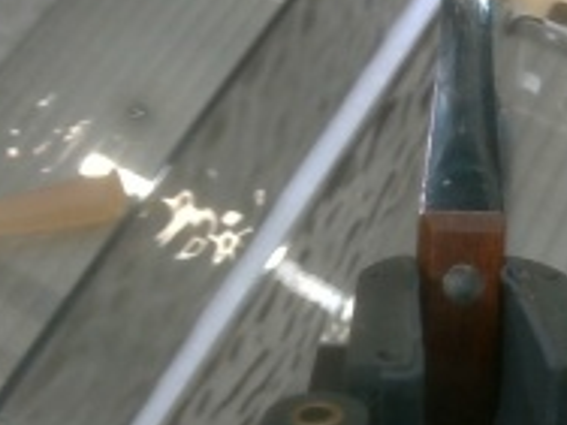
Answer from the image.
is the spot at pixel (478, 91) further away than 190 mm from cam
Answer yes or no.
No.
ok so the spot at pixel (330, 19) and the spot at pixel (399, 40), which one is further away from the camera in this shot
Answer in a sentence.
The spot at pixel (399, 40), it's more distant.
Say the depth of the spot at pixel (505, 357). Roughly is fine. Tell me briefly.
Depth: 83 mm.
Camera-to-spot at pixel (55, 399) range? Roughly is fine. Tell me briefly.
About 196 mm from the camera.
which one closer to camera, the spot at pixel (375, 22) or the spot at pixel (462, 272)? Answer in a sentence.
I'd say the spot at pixel (462, 272).
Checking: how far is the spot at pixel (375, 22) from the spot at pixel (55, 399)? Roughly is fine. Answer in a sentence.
The distance is about 185 mm.
